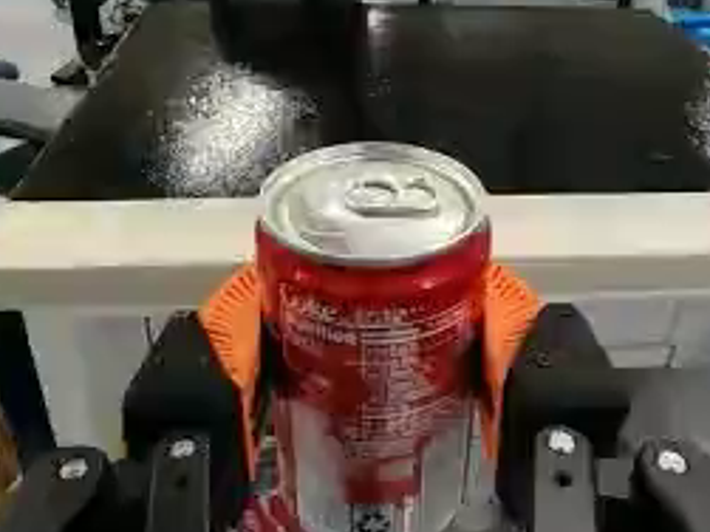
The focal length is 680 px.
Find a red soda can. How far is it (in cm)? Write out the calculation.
Location: (380, 374)
Edges: (281, 350), (470, 350)
Size in pixels = 470 - 281 = 189 px
Actual size ≈ 4.4 cm
Depth = focal length * actual size / size in pixels = 680 * 4.4 / 189 = 15.8 cm
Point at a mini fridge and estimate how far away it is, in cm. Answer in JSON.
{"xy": [530, 100], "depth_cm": 44.3}
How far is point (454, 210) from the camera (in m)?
0.16
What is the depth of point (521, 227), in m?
0.31
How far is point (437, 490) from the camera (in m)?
0.18
